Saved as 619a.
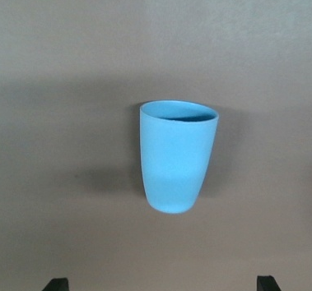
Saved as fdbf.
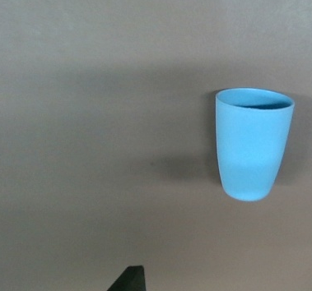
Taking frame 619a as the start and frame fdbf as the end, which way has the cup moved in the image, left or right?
right
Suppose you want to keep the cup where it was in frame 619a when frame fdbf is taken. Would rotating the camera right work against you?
no
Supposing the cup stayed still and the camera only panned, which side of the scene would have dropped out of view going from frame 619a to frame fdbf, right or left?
right
